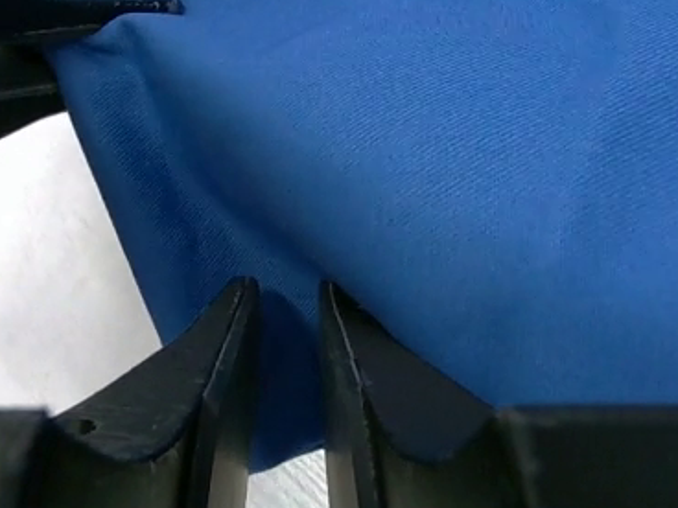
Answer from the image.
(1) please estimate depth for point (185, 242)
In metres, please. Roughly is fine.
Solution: 0.16
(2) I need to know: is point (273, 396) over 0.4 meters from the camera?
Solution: Nope.
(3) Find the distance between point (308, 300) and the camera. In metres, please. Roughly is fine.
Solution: 0.15
